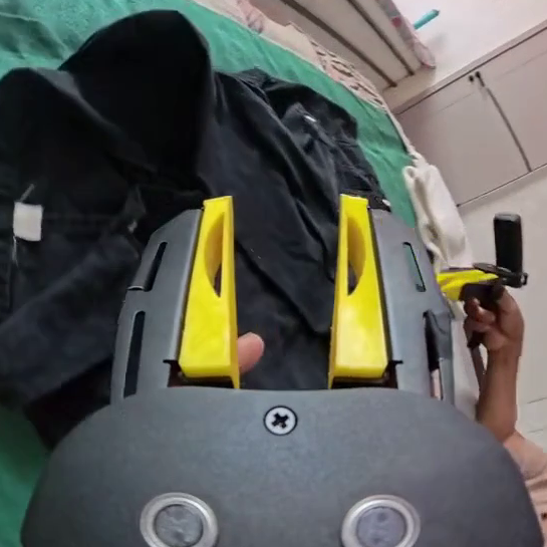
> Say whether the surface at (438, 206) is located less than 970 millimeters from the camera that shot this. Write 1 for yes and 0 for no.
1
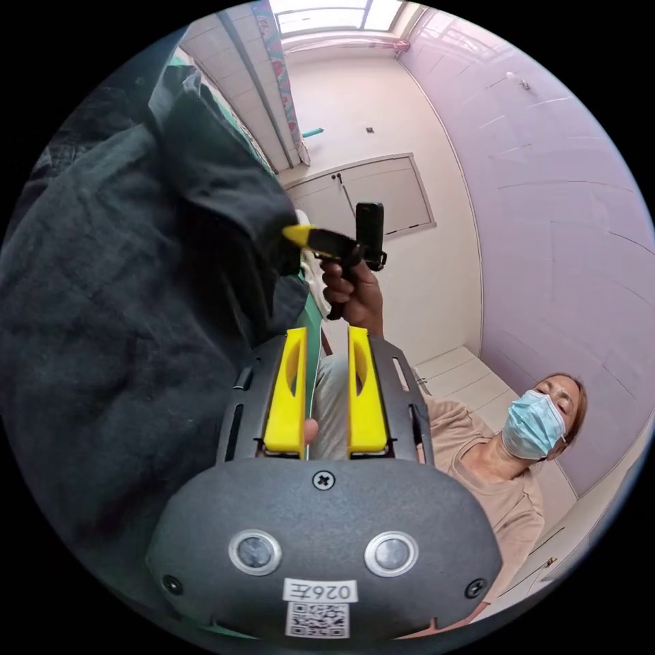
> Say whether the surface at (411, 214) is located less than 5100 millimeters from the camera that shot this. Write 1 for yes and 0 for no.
1
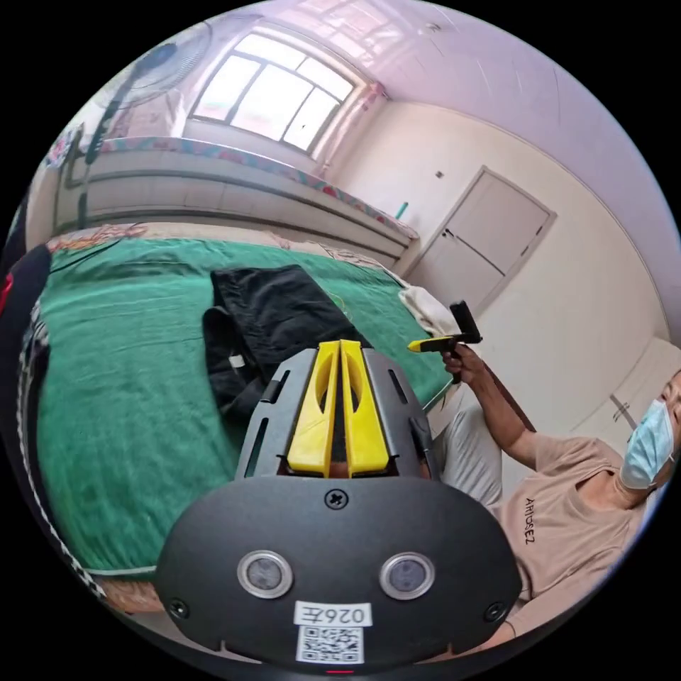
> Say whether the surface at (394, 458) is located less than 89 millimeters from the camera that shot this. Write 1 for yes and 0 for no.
1
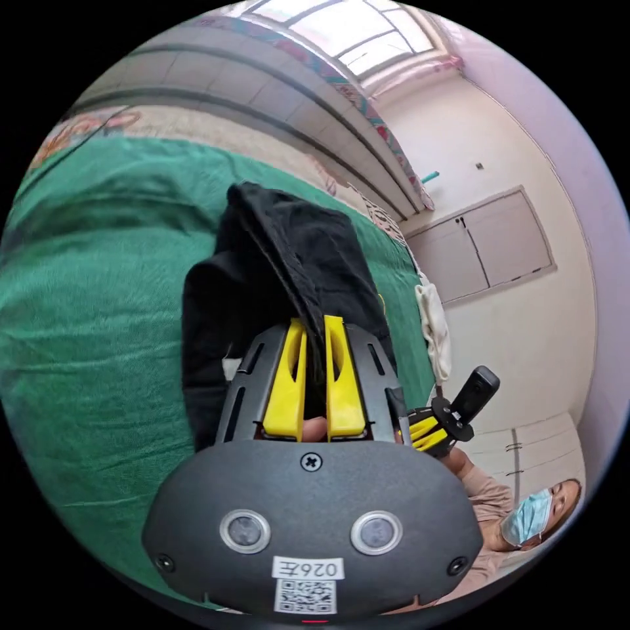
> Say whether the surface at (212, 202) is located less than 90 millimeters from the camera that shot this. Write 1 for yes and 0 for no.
0
